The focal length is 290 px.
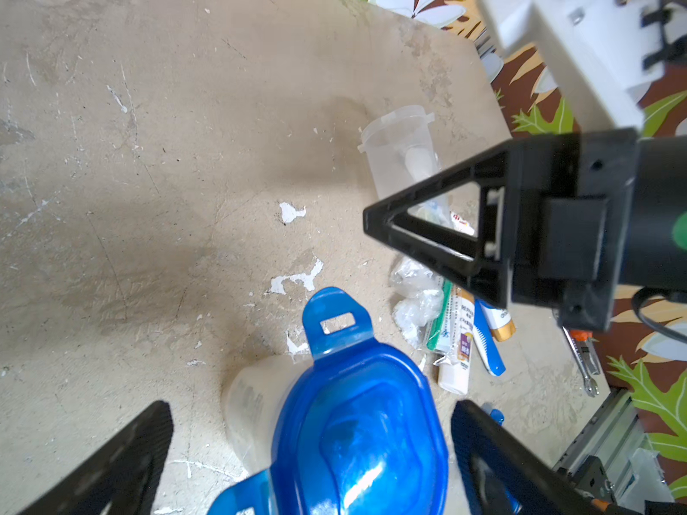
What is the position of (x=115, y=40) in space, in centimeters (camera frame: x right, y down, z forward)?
(-20.6, -18.3, 24.0)

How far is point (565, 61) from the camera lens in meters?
0.12

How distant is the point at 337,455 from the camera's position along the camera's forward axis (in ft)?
0.36

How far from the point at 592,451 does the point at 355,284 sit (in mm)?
476

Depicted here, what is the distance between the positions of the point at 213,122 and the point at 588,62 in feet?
0.91

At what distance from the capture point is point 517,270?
0.13 m

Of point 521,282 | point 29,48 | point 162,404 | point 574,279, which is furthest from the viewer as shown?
point 29,48

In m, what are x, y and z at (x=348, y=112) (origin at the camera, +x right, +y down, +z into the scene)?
(0.005, -0.181, 0.384)

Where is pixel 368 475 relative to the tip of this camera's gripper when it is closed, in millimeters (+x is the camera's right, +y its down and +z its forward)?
(18, 28, 17)

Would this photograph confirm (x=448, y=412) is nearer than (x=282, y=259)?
No

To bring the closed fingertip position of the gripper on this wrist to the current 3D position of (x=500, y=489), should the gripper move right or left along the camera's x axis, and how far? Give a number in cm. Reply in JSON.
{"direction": "right", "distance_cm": 5.3}

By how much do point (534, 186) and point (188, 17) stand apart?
35.9 centimetres

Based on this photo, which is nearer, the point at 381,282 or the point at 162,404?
the point at 162,404

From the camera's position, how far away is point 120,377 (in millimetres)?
188

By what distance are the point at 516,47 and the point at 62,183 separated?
0.956 feet

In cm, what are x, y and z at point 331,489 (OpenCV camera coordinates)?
(-0.5, 7.9, 10.6)

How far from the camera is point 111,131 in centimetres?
22.1

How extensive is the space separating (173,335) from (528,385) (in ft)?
1.55

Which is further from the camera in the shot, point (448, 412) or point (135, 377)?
point (448, 412)

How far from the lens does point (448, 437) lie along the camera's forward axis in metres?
0.34

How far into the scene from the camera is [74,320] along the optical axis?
181mm

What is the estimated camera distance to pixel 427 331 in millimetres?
346

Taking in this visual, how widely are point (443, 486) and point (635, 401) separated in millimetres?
705

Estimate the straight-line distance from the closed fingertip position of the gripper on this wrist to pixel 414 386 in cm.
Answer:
5.3

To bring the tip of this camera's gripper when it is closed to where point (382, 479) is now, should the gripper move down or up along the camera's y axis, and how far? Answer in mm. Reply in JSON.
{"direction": "down", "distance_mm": 31}

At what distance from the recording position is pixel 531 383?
0.45m

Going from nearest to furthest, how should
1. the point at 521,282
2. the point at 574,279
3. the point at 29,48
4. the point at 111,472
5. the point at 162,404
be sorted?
the point at 111,472 < the point at 162,404 < the point at 574,279 < the point at 521,282 < the point at 29,48
